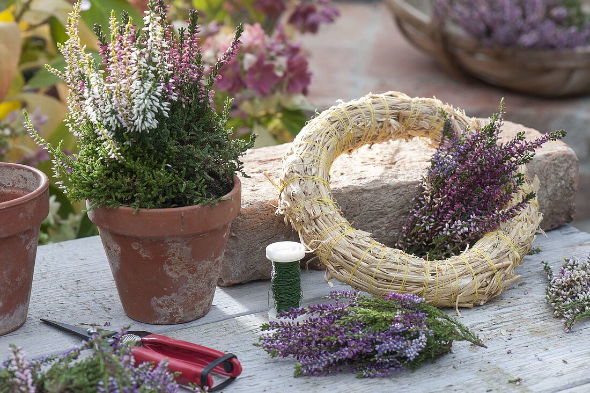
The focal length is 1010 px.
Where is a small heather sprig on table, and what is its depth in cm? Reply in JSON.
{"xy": [363, 335], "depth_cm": 83.9}
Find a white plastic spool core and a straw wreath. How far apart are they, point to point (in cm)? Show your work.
White plastic spool core: at (284, 257), depth ~ 89.5 cm
Straw wreath: at (359, 244), depth ~ 94.3 cm
Offset in the image plane ~ 6.9 cm
Depth offset = 94.3 - 89.5 = 4.8 cm
Total distance = sqrt(offset in the image plane**2 + depth offset**2) = sqrt(6.9**2 + 4.8**2) = 8.4 cm
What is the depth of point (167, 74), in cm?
86.2
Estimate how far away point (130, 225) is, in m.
0.87
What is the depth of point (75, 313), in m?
0.95
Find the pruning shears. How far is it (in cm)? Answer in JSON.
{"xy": [171, 351], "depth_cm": 85.4}
